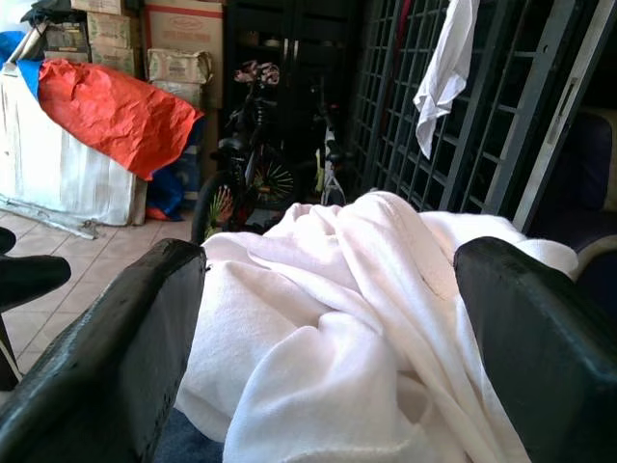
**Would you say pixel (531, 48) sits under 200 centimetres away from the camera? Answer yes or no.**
yes

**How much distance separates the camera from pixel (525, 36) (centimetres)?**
approx. 98.8 centimetres

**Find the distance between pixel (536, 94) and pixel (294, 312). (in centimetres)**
approx. 106.7 centimetres

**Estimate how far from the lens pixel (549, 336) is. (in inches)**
approx. 2.7 inches

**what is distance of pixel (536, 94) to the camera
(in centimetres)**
approx. 97.5 centimetres

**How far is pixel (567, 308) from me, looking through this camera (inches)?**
approx. 2.6 inches

